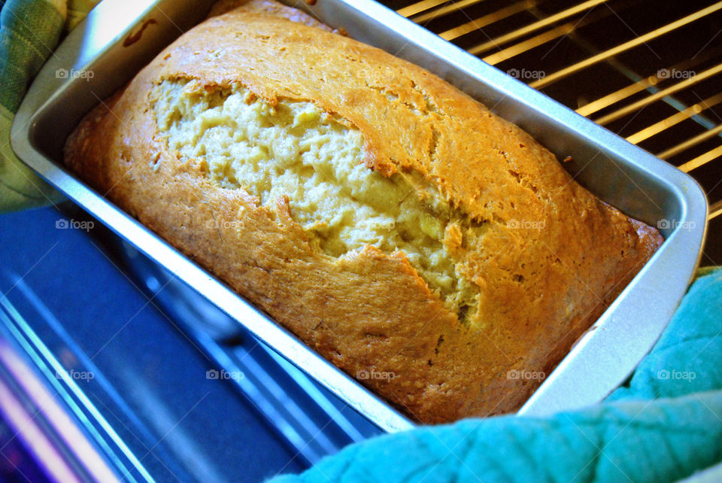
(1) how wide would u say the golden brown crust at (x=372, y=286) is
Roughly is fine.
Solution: 117 mm.
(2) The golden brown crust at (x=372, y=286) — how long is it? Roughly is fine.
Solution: 210 mm.
